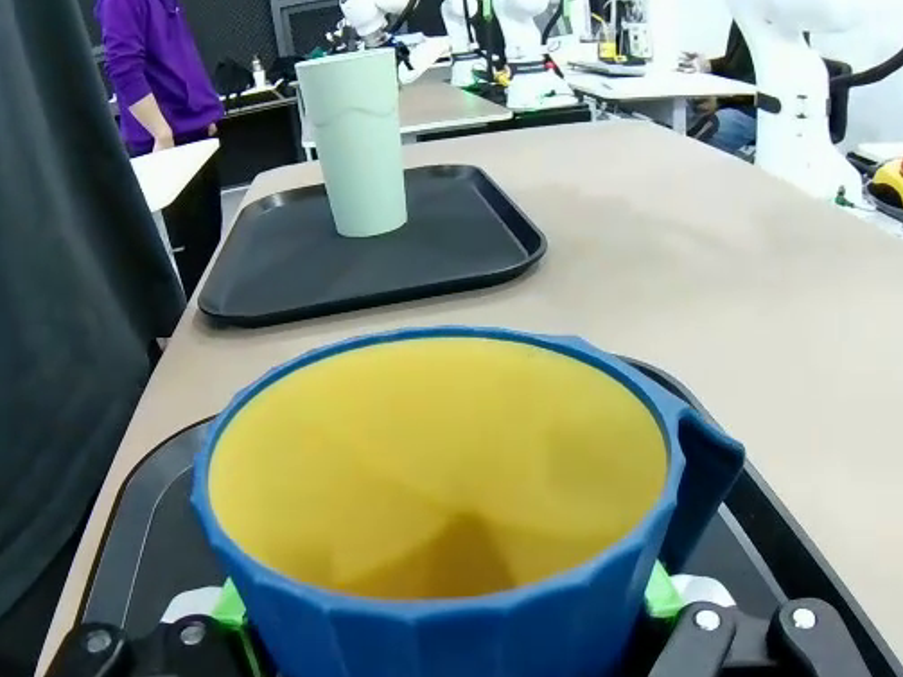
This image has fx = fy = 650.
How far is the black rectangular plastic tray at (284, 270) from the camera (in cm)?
54.5
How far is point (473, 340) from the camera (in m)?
0.130
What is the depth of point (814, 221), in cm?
50.0
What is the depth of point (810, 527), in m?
0.217
